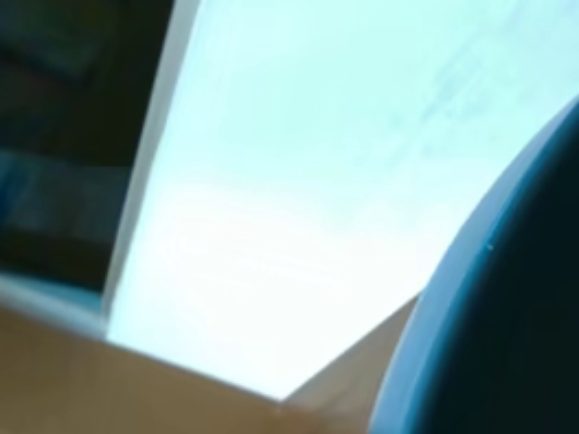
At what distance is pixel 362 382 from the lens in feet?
3.091

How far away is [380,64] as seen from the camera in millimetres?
593

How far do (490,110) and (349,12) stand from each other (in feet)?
0.470

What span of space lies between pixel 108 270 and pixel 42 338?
261 mm

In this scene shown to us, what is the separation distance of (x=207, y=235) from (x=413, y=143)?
0.344m

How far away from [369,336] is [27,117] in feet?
1.730

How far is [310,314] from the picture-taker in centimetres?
100.7

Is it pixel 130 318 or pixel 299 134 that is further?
pixel 130 318

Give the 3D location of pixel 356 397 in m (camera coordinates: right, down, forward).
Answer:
(0.092, 0.247, 0.949)

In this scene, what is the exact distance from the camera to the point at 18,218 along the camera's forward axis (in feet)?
3.670

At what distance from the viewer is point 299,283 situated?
94.1 cm

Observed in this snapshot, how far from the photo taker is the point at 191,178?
0.817 m

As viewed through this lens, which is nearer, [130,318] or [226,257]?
[226,257]

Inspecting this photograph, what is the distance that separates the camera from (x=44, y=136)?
0.924 m

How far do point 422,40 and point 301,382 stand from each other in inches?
31.92

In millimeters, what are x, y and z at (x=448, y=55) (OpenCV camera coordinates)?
(126, -126, 562)

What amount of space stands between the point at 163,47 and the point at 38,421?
0.783 meters

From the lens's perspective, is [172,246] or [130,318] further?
[130,318]

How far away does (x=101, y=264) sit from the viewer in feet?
3.798

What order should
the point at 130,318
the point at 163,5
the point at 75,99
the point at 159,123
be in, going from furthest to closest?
the point at 130,318 > the point at 75,99 > the point at 159,123 > the point at 163,5

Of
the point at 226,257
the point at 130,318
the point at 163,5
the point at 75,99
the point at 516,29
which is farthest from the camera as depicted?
the point at 130,318

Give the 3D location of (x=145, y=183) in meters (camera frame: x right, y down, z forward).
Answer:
(-0.168, -0.038, 0.865)

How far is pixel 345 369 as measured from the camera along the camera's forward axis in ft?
3.412
